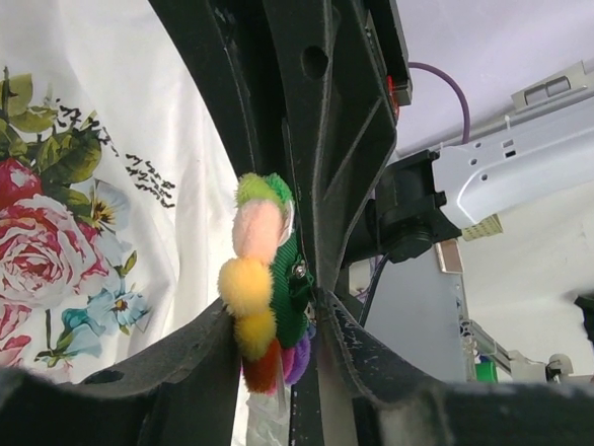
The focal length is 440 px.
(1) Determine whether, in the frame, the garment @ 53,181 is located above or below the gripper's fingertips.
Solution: above
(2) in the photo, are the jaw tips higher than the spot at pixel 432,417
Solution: yes
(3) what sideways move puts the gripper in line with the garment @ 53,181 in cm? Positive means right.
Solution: -14.2
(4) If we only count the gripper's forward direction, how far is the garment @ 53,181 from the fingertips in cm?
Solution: 11.3
